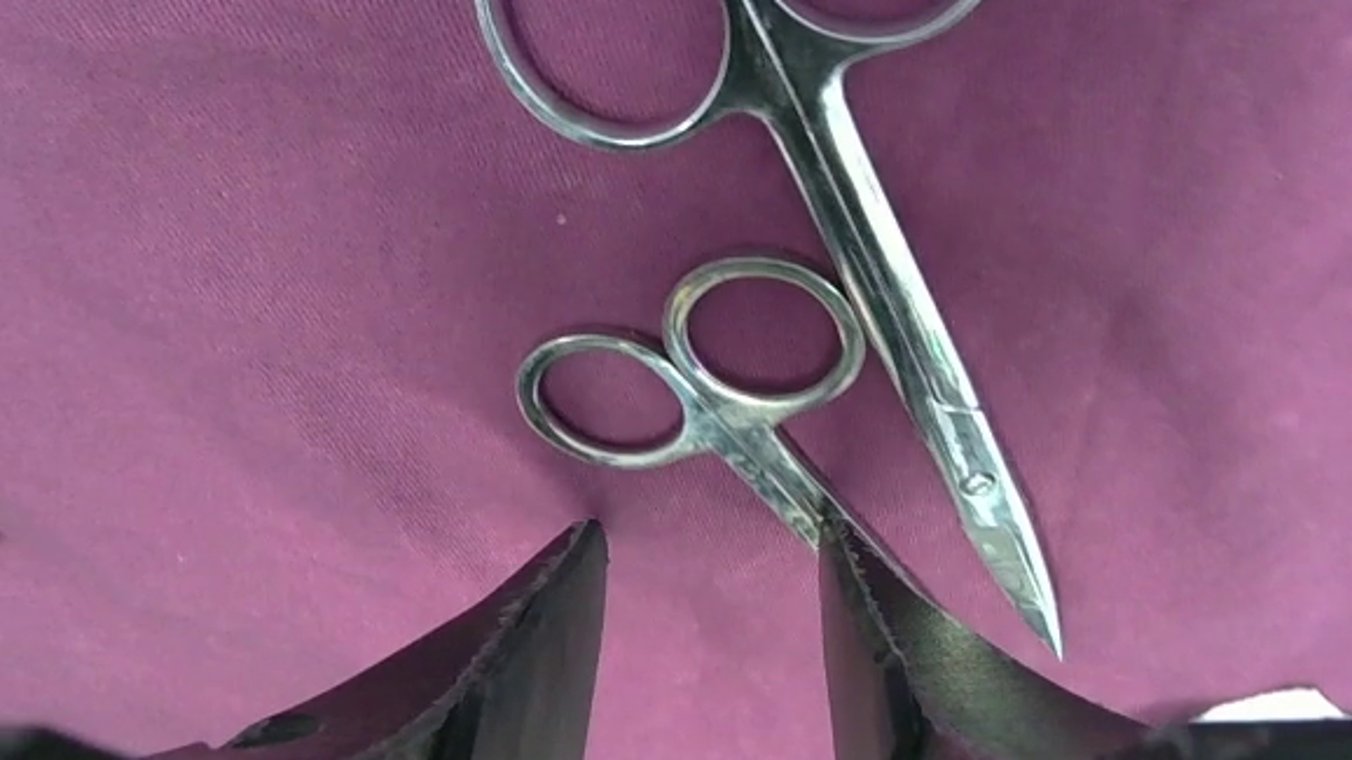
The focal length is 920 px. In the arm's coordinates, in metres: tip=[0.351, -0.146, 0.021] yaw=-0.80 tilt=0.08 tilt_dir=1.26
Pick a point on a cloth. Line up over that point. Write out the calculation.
Cloth: pixel (1194, 171)
Going straight down, the gripper lands at: (714, 511)
Gap right in the image ≈ 0.056 m
Gap up in the image ≈ 0.067 m
Image right, in the arm's axes = (cos(yaw), sin(yaw)) = (cos(-0.80), sin(-0.80)) = (0.697, -0.717)
Image up, in the arm's axes = (-sin(yaw), cos(yaw)) = (0.717, 0.697)
Move = gap right × image right + gap up × image up = 0.056 × (0.697, -0.717) + 0.067 × (0.717, 0.697) = (0.087, 0.007) m
New position = tip + move = (0.351, -0.146) + (0.087, 0.007) = (0.438, -0.139) m
Distance to move = √(0.087² + 0.007²) = 0.087 m
Lined up before moving (within 0.02 m)? 0.087 ≥ 0.02, so no
